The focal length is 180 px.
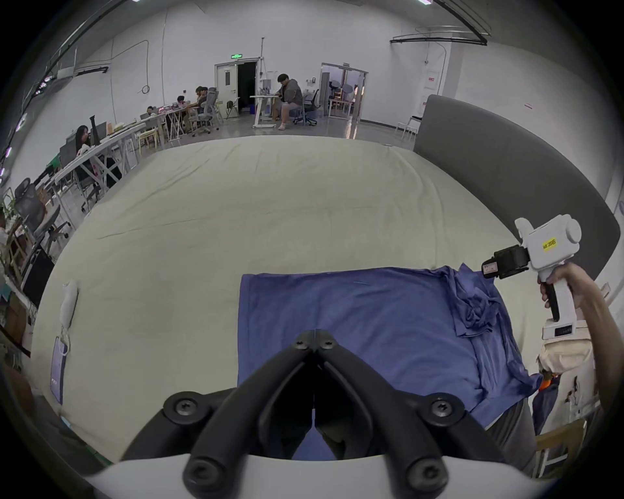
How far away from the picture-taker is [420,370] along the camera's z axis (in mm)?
209

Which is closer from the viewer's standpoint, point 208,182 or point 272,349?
point 272,349

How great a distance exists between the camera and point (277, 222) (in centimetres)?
41.2

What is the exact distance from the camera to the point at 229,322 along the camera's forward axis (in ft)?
0.82

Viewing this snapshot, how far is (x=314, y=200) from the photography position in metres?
0.49

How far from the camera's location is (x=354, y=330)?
258 mm

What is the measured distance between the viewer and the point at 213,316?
0.25 m

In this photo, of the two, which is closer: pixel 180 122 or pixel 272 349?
pixel 272 349

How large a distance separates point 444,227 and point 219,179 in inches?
29.16

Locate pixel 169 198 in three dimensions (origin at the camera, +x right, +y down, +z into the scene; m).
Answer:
(-0.455, -0.166, 0.460)

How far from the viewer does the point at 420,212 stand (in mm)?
511

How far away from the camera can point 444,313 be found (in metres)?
0.28

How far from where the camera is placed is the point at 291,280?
308 millimetres

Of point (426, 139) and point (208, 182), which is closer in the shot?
point (208, 182)

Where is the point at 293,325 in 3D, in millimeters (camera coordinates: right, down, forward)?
(-27, 110, 256)

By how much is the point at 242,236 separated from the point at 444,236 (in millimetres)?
529

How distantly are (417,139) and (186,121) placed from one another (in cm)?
495.6

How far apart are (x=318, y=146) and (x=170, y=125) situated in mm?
4738

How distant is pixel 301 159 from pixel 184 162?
55.4 cm

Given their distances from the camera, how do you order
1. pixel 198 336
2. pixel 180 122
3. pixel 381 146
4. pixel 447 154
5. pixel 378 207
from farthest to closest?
pixel 180 122 → pixel 381 146 → pixel 447 154 → pixel 378 207 → pixel 198 336

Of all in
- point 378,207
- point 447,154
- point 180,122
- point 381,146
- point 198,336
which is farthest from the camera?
point 180,122

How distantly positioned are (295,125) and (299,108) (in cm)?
53.8

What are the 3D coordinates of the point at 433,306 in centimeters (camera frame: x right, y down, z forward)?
(22.5, 10.5, 28.9)
